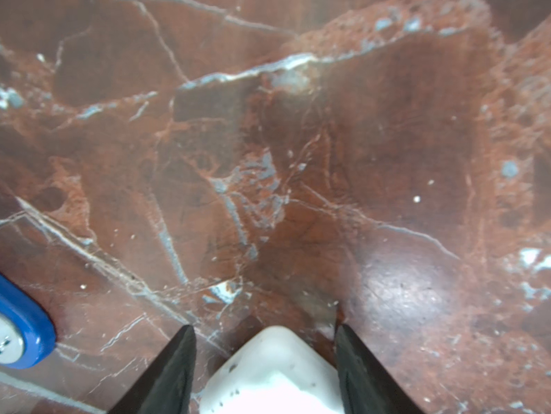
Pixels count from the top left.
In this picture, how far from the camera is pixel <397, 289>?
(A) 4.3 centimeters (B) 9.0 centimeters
B
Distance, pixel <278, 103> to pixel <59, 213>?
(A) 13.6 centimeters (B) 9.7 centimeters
B
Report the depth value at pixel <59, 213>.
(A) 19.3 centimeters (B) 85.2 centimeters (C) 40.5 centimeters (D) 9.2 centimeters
D
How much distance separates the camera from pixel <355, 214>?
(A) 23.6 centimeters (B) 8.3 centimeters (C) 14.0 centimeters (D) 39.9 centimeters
B
